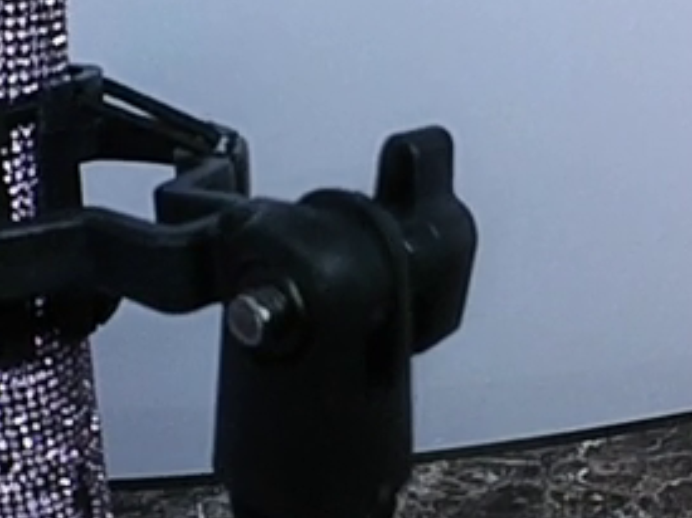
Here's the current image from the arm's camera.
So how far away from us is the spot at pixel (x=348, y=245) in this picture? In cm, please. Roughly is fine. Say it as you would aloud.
nine centimetres
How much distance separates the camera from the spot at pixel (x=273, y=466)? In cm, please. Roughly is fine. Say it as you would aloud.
nine centimetres
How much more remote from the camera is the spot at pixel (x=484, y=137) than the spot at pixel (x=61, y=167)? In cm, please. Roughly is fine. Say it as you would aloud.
thirty-six centimetres
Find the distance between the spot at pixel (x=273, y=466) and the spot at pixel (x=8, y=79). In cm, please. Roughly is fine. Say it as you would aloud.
seven centimetres
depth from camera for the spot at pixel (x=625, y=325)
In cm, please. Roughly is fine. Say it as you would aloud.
fifty-eight centimetres
